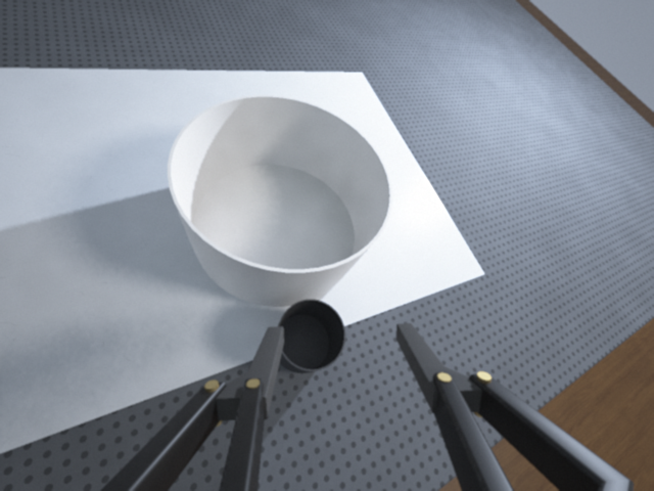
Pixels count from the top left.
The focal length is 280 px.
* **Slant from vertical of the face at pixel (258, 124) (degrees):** 0 degrees
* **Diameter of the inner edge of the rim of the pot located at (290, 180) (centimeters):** 17 centimetres
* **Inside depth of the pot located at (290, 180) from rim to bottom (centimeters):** 9 centimetres
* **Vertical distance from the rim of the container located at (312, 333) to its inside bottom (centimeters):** 4 centimetres
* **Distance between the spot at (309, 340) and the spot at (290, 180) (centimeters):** 18 centimetres
